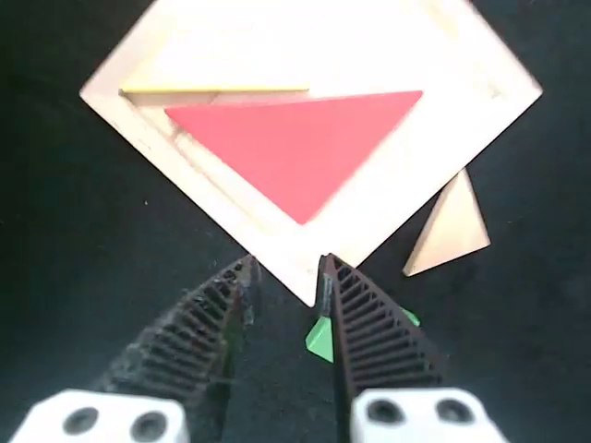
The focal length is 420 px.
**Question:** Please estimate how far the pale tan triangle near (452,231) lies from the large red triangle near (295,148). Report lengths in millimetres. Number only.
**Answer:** 75

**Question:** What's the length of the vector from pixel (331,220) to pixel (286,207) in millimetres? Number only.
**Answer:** 19

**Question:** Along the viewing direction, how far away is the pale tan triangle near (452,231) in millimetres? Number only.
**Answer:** 177

